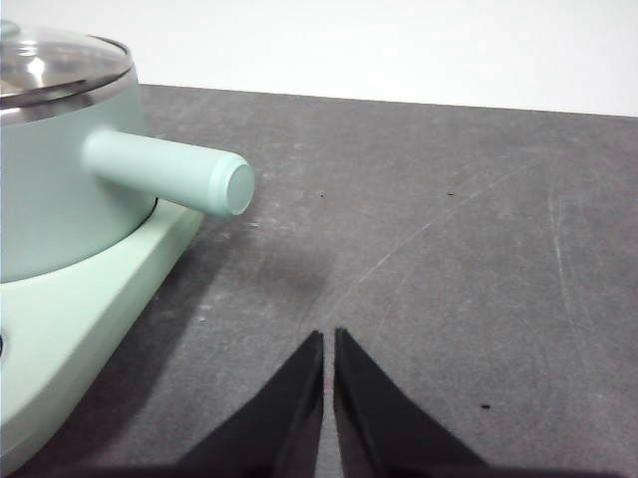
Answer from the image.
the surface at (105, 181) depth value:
24.1cm.
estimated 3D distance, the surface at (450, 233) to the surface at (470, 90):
37.6cm.
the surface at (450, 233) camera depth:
38.8cm.
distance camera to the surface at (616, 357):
27.8cm.
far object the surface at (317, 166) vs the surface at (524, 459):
The surface at (317, 166).
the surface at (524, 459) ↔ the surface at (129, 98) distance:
28.0cm.
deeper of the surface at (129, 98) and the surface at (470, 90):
The surface at (470, 90).
